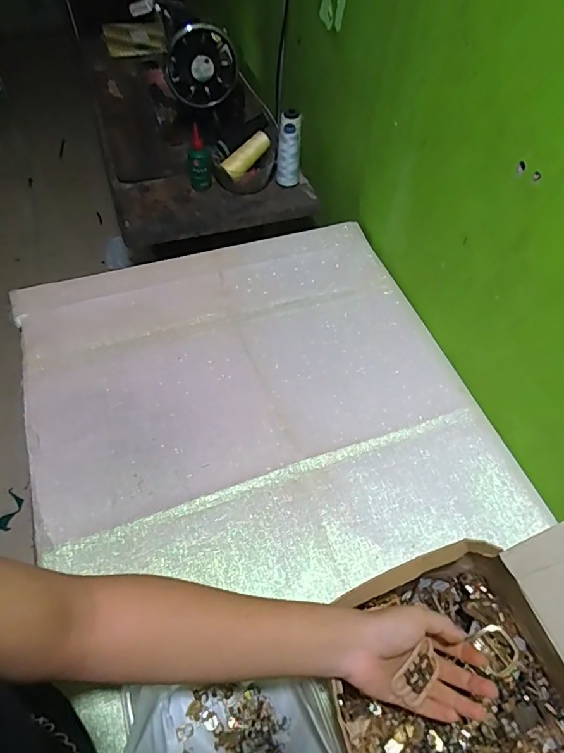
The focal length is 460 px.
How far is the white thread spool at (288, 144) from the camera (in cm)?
91.6
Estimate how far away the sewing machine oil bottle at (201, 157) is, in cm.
89.3
